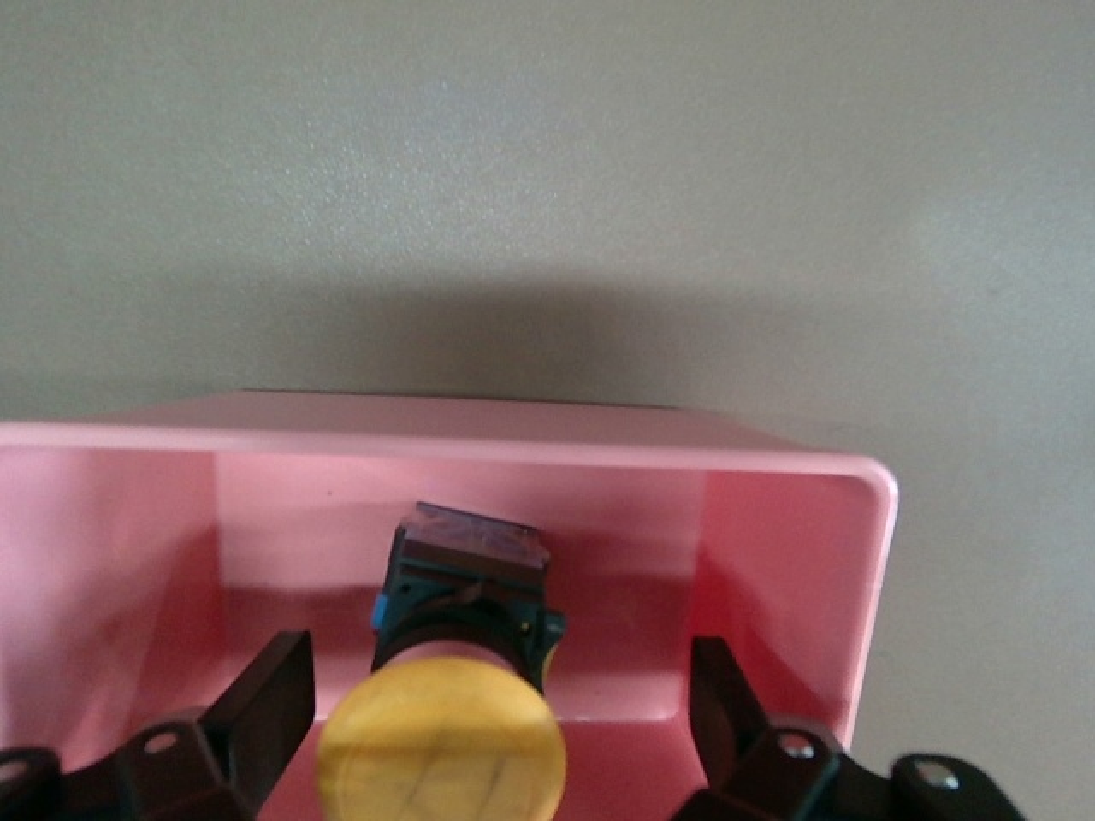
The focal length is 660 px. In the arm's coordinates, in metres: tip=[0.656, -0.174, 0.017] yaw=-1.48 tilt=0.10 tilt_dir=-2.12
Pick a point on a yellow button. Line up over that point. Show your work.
Yellow button: at (440, 760)
Spot straight below the gripper: (506, 618)
Error right in the image: about -0.011 m
Error up in the image: about 0.021 m, after correcting for the viewing angle (in raw pixels, the point is below the landing spot)
Image right, in the arm's axes = (cos(yaw), sin(yaw)) = (cos(-1.48), sin(-1.48)) = (0.091, -0.996)
Image up, in the arm's axes = (-sin(yaw), cos(yaw)) = (0.996, 0.091)
Move = error right * image right + error up * image up = -0.011 * (0.091, -0.996) + 0.021 * (0.996, 0.091) = (0.020, 0.013) m
New position = tip + move = (0.656, -0.174) + (0.020, 0.013) = (0.676, -0.161) m
Distance to move = sqrt(0.020^2 + 0.013^2) = 0.024 m
Lined up before moving (within 0.02 m)? 0.024 >= 0.02, so no
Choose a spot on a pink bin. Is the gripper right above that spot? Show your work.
Pink bin: at (803, 529)
Spot straight below the gripper: (506, 618)
Error right in the image: about 0.060 m
Error up in the image: about 0.041 m
Image right, in the arm's axes = (cos(yaw), sin(yaw)) = (cos(-1.48), sin(-1.48)) = (0.091, -0.996)
Image up, in the arm's axes = (-sin(yaw), cos(yaw)) = (0.996, 0.091)
Move = error right * image right + error up * image up = 0.060 * (0.091, -0.996) + 0.041 * (0.996, 0.091) = (0.046, -0.056) m
New position = tip + move = (0.656, -0.174) + (0.046, -0.056) = (0.702, -0.230) m
Distance to move = sqrt(0.046^2 + (-0.056)^2) = 0.072 m
Lined up (within 0.02 m)? 0.072 >= 0.02, so no
